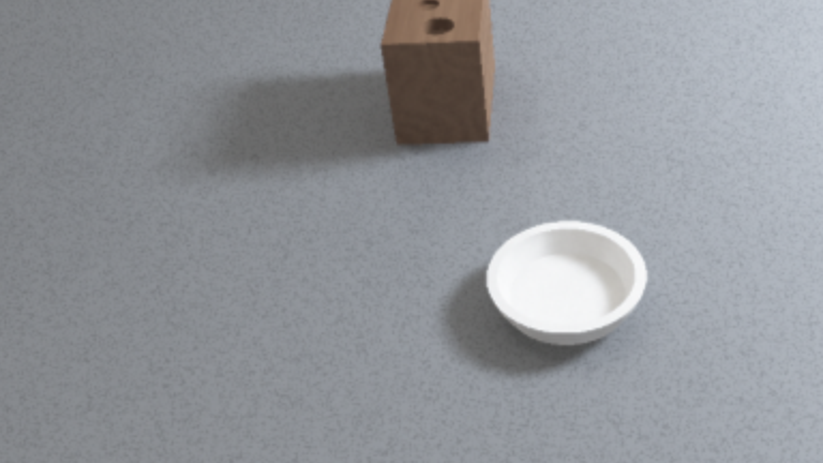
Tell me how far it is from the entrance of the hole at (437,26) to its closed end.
Around 0.3 inches
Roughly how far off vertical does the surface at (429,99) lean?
Around 0 degrees
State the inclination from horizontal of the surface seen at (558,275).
Around 0 degrees
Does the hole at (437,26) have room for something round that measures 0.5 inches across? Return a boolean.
True
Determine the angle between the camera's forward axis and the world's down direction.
Around 49 degrees
